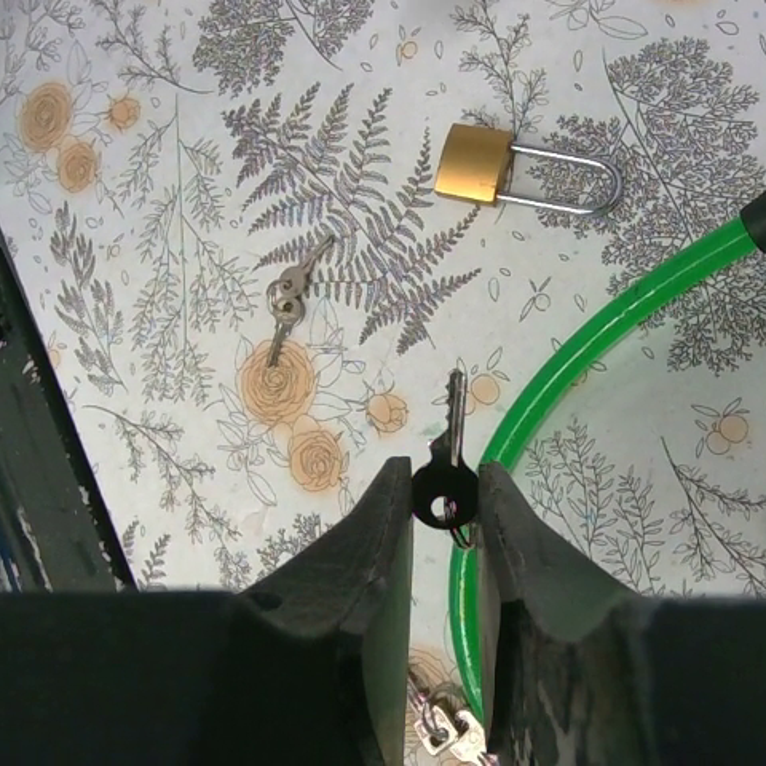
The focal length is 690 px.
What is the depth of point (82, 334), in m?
0.354
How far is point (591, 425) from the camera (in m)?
0.265
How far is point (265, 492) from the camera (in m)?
0.310
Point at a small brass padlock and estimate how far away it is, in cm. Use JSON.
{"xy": [479, 147], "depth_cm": 27.8}
